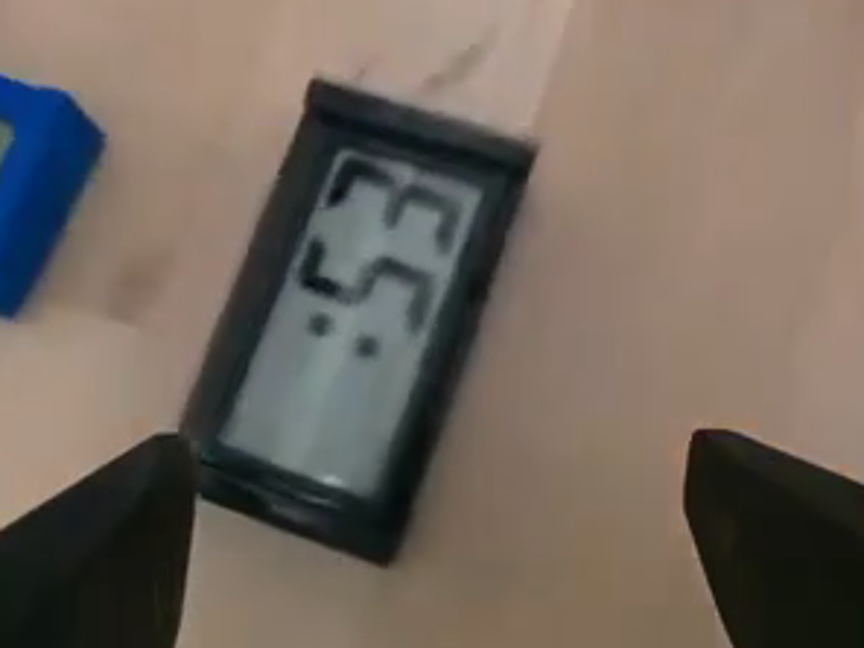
gripper aperture needed for the black clock (mm)? Answer in JSON.
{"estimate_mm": 35}
Please estimate the real-world length of the black clock, taking its longest visible dimension. (Unit: mm) Answer in JSON.
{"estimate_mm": 64}
Where along the depth axis is the black clock, counting from the camera (mm)? Answer in JSON.
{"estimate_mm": 135}
